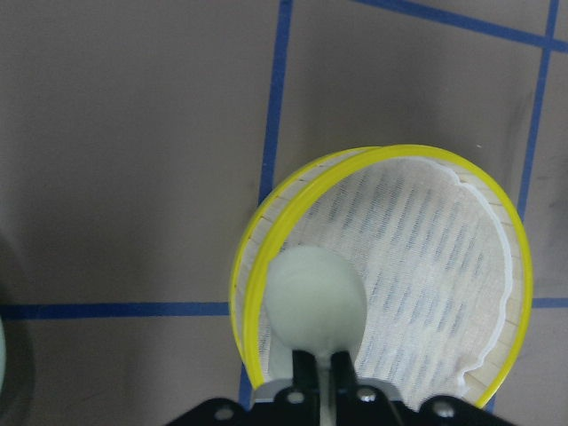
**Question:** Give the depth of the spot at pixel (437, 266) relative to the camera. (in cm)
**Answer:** 31.6 centimetres

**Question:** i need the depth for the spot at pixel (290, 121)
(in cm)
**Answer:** 30.0 centimetres

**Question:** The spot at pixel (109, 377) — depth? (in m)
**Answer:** 0.284 metres

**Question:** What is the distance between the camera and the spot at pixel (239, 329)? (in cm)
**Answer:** 26.8 centimetres

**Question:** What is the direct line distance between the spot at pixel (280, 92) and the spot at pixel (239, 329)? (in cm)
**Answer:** 16.7 centimetres

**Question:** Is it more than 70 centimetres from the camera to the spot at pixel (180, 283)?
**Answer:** No

